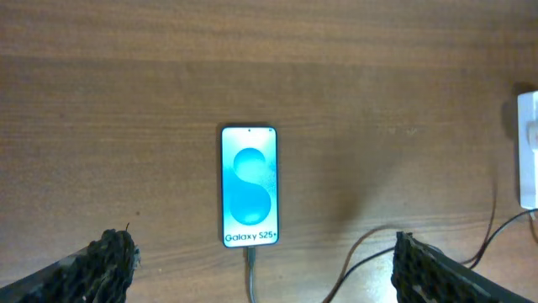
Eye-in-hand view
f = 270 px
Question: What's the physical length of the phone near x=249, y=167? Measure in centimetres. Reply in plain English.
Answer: Judging from the image, the phone near x=249, y=167 is about 15.6 centimetres long.

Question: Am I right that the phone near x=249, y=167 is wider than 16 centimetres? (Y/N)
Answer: N.

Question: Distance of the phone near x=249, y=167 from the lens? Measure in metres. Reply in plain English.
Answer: From the lens, the phone near x=249, y=167 is about 0.362 metres away.

